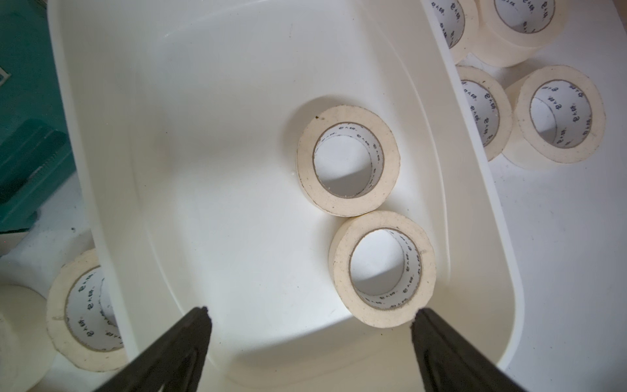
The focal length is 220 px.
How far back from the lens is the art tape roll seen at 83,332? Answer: 22.3 centimeters
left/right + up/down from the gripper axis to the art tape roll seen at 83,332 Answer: 23.3 centimeters to the left, 13.0 centimeters down
